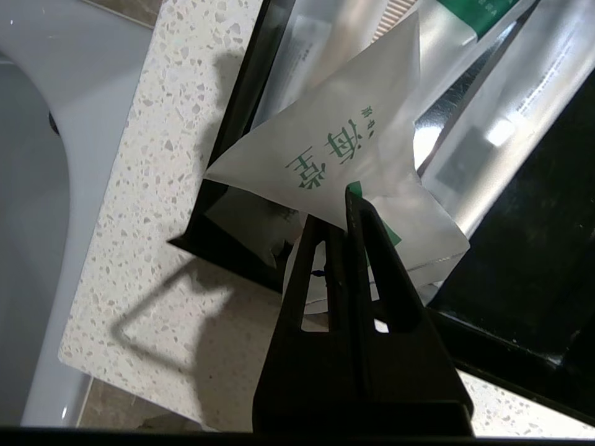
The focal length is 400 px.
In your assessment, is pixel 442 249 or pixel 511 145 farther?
pixel 511 145

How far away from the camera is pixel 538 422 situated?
0.22 metres

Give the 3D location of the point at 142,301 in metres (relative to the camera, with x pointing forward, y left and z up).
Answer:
(0.236, 0.090, -0.046)

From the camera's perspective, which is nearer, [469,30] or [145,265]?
[469,30]

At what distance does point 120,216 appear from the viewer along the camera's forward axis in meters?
0.23

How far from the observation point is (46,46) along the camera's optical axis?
45.7cm

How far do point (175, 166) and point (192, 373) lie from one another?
0.12 meters

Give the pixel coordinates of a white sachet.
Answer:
(338, 155)

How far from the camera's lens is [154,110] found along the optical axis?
21.3 cm

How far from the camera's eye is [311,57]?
19.0 centimetres

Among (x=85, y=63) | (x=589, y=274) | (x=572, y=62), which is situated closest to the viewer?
(x=572, y=62)

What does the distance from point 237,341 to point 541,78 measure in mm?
199

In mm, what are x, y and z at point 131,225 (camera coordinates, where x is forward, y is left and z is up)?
(227, 93, -1)

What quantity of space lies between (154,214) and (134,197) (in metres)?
0.01

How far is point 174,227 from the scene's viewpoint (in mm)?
223

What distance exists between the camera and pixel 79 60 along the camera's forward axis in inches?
17.84

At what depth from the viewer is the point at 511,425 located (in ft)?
0.72

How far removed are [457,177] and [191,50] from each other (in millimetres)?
144
